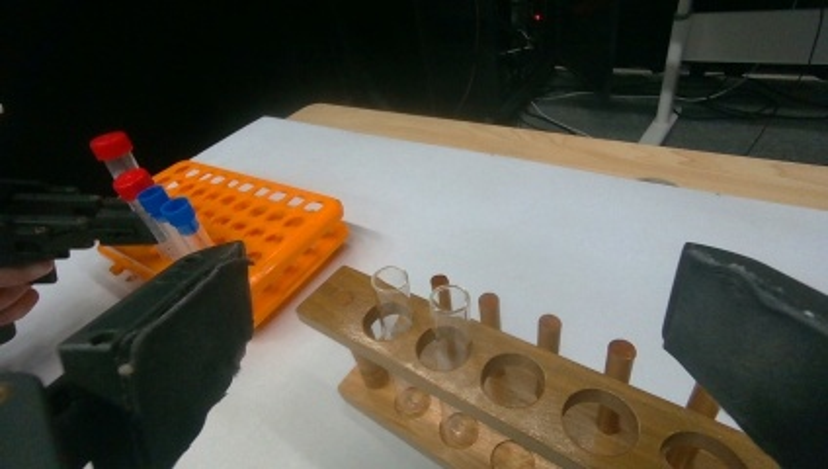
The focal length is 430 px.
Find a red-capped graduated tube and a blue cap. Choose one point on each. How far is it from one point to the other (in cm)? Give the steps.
Red-capped graduated tube: at (110, 145), depth ≈ 25.7 cm
Blue cap: at (176, 210), depth ≈ 25.2 cm
Offset in the image plane ≈ 5.9 cm
Depth offset = 25.7 - 25.2 = 0.5 cm
Straight-line distance = √(offset in the image plane² + depth offset²) = √(5.9² + 0.5²) = 5.9 cm
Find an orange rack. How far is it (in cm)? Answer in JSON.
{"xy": [286, 221], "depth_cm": 33.4}
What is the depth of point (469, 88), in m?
1.598
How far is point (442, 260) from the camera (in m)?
0.335
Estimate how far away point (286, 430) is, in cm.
24.8
